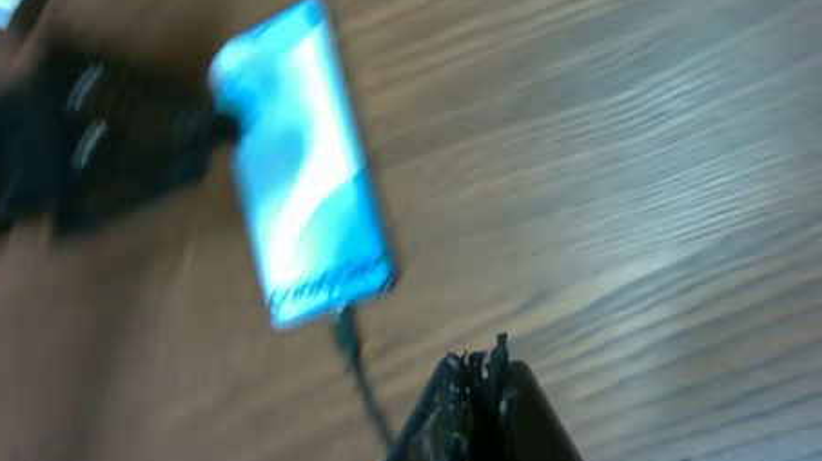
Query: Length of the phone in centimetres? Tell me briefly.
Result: Approximately 15.9 centimetres.
